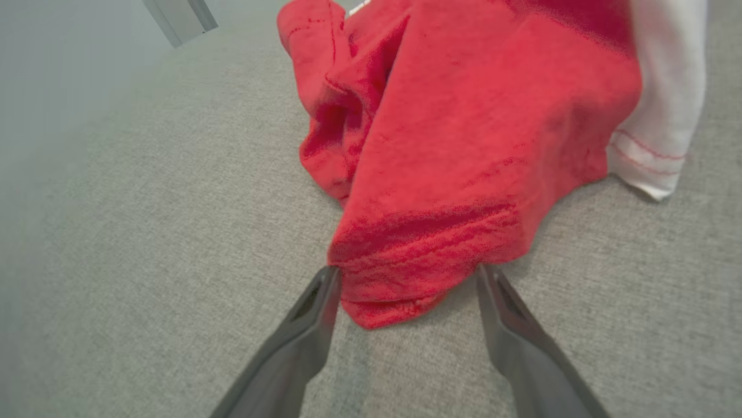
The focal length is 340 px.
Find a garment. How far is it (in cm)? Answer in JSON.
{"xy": [446, 161], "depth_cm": 9.3}
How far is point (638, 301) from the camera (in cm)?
9.9
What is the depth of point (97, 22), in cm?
72.7
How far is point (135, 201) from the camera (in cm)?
21.0
